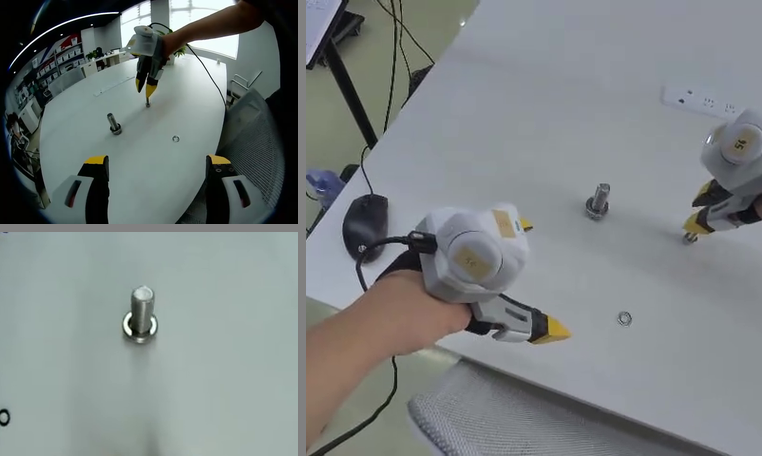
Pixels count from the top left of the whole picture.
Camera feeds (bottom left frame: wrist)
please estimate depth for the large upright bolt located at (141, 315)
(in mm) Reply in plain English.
The large upright bolt located at (141, 315) has a depth from the camera of 176 millimetres.
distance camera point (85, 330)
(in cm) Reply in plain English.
The range from the camera to point (85, 330) is 21.9 centimetres.
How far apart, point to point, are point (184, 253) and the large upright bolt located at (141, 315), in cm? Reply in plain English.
Straight-line distance, point (184, 253) to the large upright bolt located at (141, 315): 16.6 centimetres.
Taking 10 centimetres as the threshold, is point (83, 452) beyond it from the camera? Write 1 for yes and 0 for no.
1
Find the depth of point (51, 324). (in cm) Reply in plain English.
Point (51, 324) sits 22.0 centimetres from the camera.
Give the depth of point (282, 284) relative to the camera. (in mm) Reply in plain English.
Along the camera's viewing axis, point (282, 284) is 287 millimetres out.
